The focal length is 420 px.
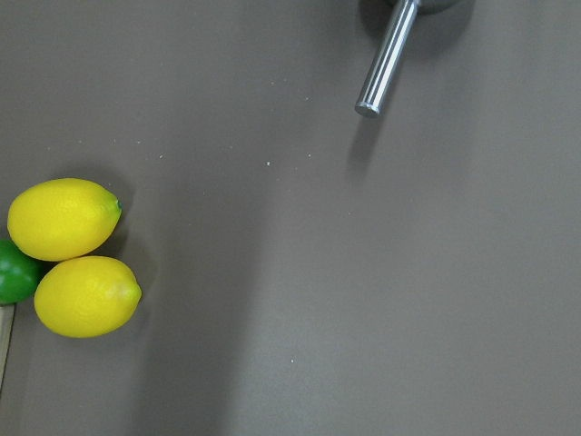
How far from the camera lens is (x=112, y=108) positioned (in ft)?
1.257

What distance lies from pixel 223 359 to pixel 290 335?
0.065 m

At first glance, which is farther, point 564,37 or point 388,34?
point 564,37

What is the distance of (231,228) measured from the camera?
1.235ft

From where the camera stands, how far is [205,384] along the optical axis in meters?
0.380

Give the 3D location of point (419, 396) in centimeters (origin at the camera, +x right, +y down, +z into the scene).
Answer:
(11.2, 15.7, 36.6)

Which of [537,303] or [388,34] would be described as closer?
[388,34]

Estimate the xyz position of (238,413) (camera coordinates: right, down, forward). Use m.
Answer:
(-0.048, 0.177, 0.378)

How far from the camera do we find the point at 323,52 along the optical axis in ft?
1.213

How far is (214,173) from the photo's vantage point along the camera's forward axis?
377mm

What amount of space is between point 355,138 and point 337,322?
0.163 metres

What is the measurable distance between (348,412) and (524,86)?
32.1 centimetres

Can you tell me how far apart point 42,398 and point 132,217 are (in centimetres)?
19.1

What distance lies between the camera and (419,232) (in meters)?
0.365

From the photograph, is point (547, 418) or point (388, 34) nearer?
point (388, 34)

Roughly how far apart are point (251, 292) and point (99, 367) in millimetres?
159

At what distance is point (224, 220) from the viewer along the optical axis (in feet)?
1.236

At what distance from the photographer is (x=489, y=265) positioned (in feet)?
1.184

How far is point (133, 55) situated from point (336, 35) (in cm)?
18.4

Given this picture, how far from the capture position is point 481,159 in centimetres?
36.1

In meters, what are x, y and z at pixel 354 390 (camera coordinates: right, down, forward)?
(0.055, 0.153, 0.370)
